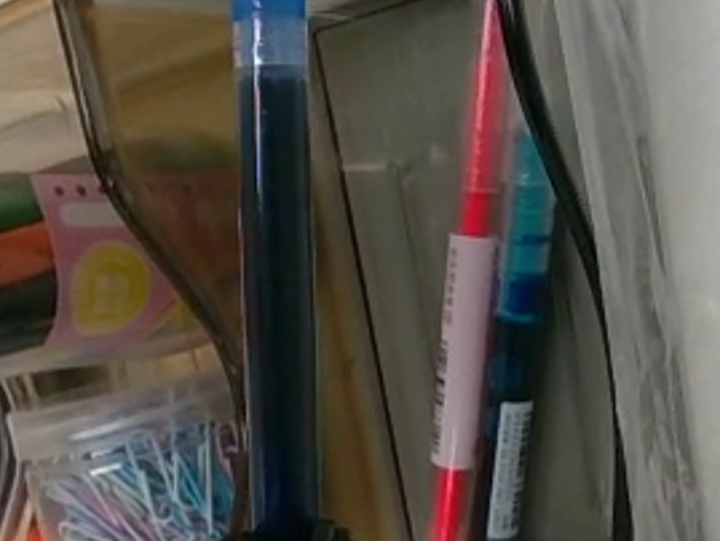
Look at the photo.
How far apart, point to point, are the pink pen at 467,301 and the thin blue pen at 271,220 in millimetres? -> 85 millimetres
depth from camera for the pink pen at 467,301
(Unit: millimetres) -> 210 millimetres
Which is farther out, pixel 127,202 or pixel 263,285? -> Pixel 127,202
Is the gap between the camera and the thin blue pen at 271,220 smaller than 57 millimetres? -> No
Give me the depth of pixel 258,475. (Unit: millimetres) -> 135 millimetres
